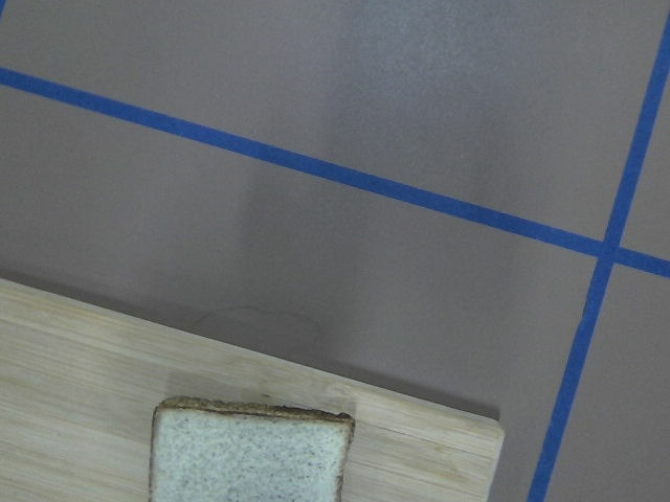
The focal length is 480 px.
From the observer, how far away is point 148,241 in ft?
0.968

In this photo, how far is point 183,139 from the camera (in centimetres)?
29.6

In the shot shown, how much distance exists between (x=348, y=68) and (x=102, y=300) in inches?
8.12

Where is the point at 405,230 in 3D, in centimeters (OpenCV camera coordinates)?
(4.2, -1.2, 29.4)

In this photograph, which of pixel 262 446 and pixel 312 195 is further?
pixel 312 195

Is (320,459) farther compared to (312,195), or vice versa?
(312,195)

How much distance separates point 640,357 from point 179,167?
0.991 feet

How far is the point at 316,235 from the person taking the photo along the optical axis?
294 millimetres

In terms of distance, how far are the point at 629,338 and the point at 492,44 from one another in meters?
0.197

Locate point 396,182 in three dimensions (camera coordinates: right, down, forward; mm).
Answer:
(36, -41, 294)

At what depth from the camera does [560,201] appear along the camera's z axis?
0.962 feet

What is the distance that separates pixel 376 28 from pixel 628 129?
6.51 inches

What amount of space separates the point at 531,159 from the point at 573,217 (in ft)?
0.141

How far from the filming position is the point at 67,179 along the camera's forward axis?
0.971ft

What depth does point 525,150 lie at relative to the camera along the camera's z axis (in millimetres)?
294

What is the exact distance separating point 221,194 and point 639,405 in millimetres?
283

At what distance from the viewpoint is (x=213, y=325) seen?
0.964 feet

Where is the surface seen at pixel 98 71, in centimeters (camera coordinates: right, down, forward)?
(-14.6, -10.9, 29.7)

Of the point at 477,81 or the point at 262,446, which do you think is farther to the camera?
the point at 477,81

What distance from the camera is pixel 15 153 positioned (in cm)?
29.6

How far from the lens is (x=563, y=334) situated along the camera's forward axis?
292mm
